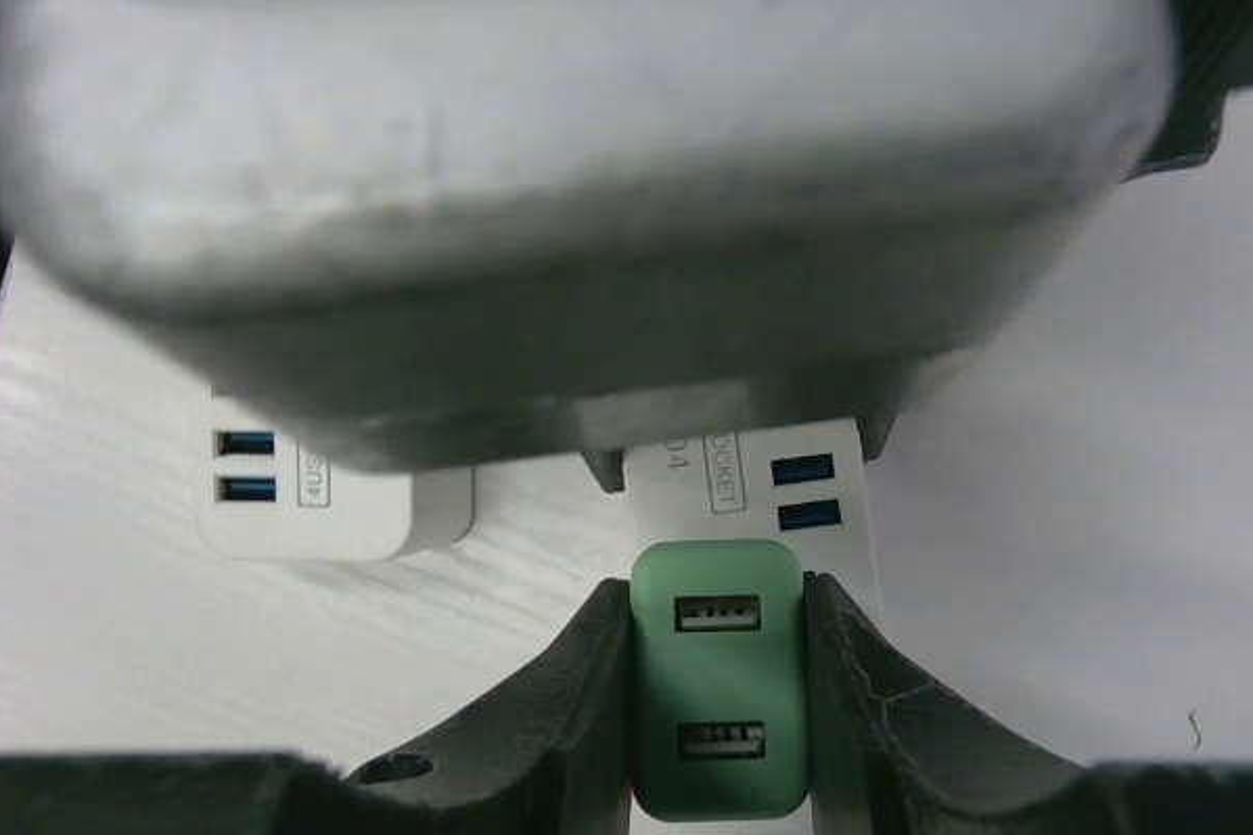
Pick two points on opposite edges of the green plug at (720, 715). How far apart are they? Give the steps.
Actual size ≈ 4.0 cm
Opposite edges: (718, 540), (722, 819)
Size in pixels = √((722 - 718)² + (819 - 540)²) = 279 px
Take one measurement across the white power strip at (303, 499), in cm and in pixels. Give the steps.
Actual size ≈ 5.4 cm
Opposite edges: (193, 467), (449, 543)
Size in pixels = √((449 - 193)² + (543 - 467)²) = 267 px
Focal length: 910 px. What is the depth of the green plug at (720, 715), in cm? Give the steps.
Depth = focal length × actual size / size in pixels = 910 × 4.0 / 279 = 13.0 cm
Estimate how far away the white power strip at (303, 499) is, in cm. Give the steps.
Depth = focal length × actual size / size in pixels = 910 × 5.4 / 267 = 18.4 cm
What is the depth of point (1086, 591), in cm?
21.6
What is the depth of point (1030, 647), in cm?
21.7
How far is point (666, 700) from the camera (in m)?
0.128
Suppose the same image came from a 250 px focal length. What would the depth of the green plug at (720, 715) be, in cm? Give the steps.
Depth = focal length × actual size / size in pixels = 250 × 4.0 / 279 = 3.6 cm
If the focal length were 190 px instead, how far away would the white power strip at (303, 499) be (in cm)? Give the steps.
Depth = focal length × actual size / size in pixels = 190 × 5.4 / 267 = 3.8 cm
